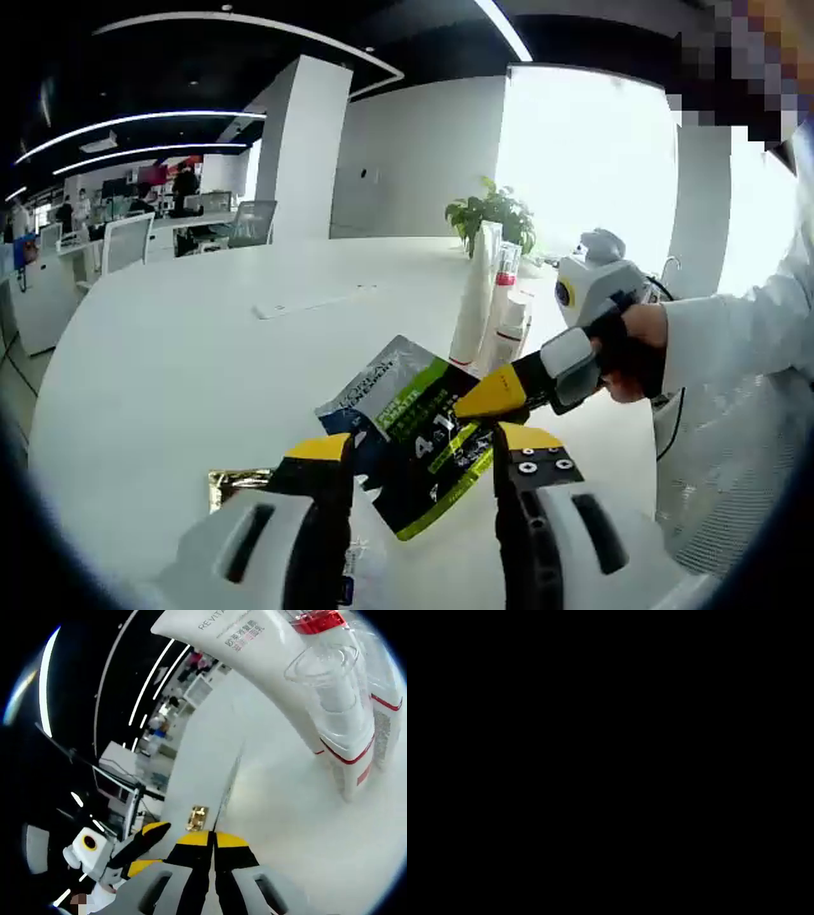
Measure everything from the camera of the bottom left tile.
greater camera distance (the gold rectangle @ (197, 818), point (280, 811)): the gold rectangle @ (197, 818)
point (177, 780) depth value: 51.5 centimeters
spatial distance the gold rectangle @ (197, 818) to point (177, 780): 26.8 centimeters
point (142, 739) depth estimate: 402.3 centimeters
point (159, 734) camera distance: 266.2 centimeters
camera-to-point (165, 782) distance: 361.5 centimeters
